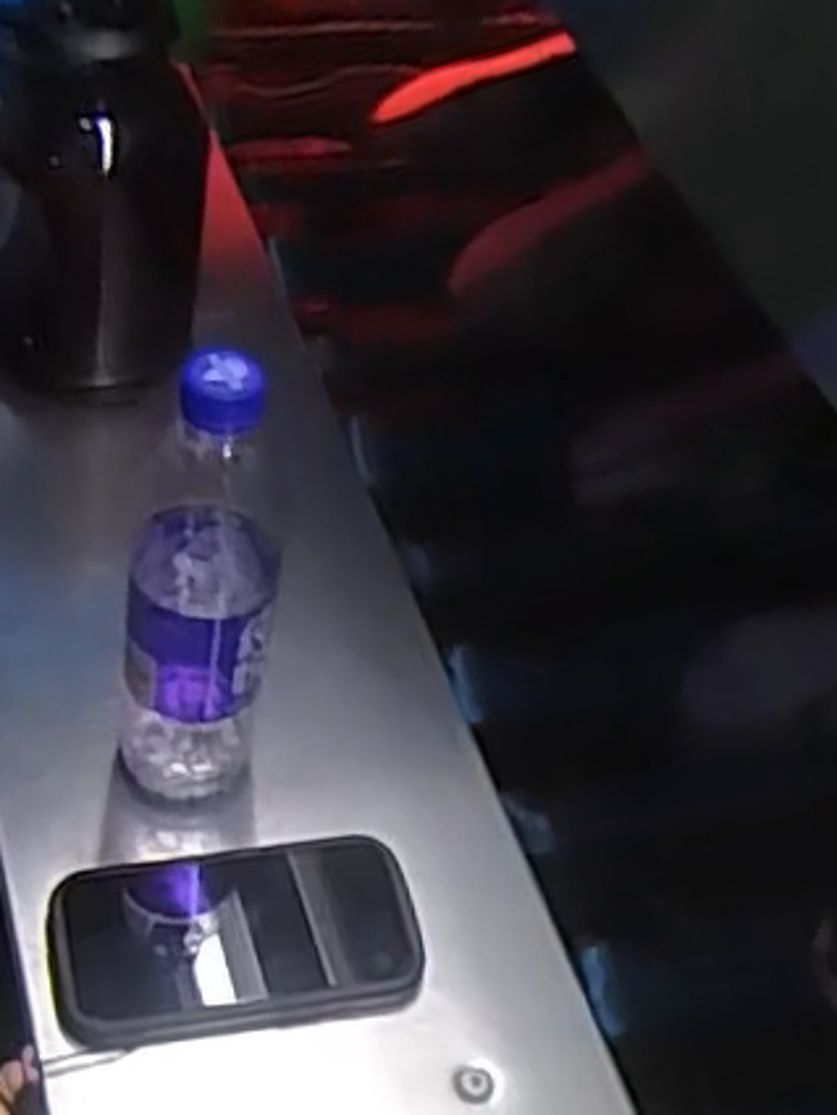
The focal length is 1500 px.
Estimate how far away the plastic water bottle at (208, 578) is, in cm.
63.4
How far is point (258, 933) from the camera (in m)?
0.648
